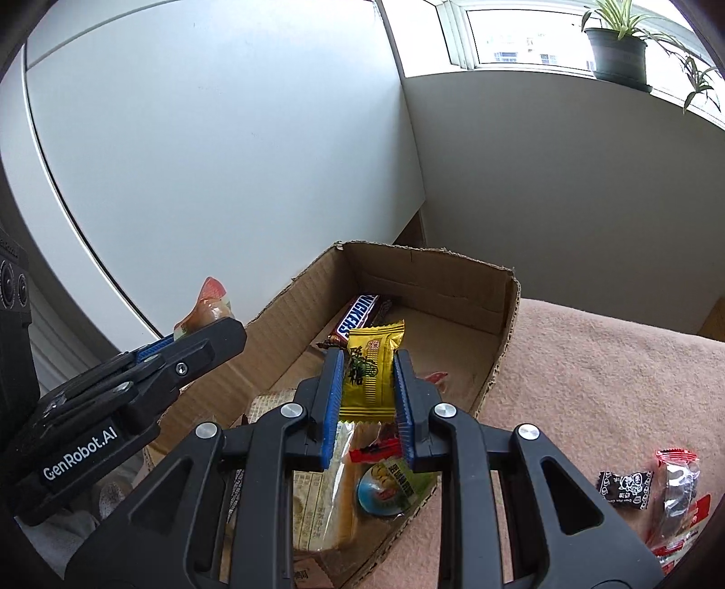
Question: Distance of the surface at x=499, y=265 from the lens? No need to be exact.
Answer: 677 mm.

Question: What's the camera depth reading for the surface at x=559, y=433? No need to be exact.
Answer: 130 mm.

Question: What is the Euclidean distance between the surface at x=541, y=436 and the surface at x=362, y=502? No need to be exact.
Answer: 106 mm.

